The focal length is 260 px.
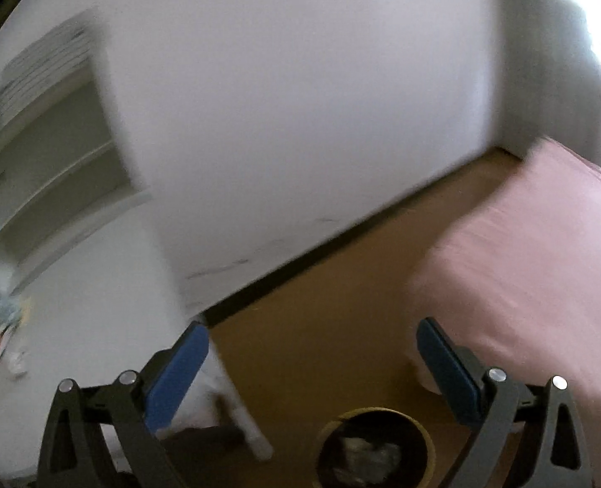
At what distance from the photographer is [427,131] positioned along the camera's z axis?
3.847 feet

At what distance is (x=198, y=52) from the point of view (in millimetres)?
496

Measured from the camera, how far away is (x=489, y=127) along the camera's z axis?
1.588 m

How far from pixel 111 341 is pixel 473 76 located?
204.6cm

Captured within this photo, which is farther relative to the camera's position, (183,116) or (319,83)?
(319,83)

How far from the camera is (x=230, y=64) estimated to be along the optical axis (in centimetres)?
56.4

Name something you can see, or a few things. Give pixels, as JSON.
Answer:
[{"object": "bin", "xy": [375, 458]}]

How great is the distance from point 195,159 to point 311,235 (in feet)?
1.893

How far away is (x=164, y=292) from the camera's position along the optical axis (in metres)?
0.228

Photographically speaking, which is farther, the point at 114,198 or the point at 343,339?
the point at 343,339

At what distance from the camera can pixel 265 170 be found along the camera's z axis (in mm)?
814

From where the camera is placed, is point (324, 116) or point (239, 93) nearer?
point (239, 93)

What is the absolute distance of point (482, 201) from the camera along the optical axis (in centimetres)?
130.2

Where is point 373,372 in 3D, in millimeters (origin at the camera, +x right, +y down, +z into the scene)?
(233, 413, 733)

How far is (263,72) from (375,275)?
85.9 cm

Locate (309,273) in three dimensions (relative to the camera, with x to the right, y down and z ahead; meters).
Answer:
(0.040, 0.125, 1.100)

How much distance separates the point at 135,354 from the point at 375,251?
1.081 meters

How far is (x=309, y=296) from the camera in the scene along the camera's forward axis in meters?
1.011
